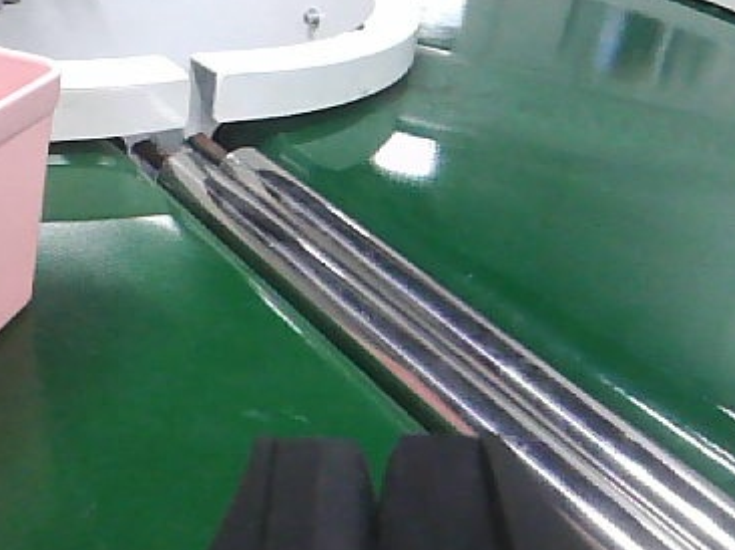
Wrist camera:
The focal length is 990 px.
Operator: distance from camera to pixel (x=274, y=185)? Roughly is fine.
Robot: Around 57 centimeters.
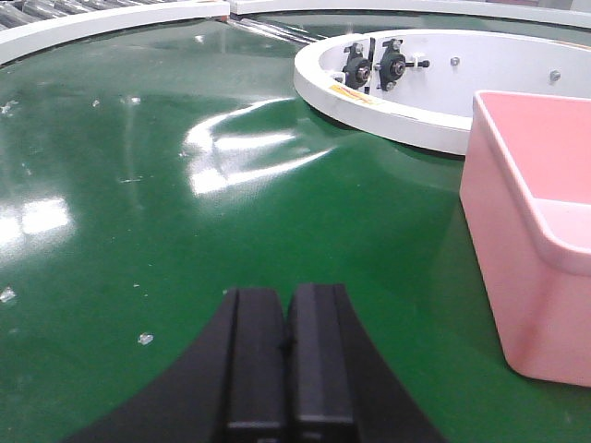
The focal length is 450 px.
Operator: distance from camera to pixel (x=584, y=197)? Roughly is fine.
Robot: Around 43 centimeters.
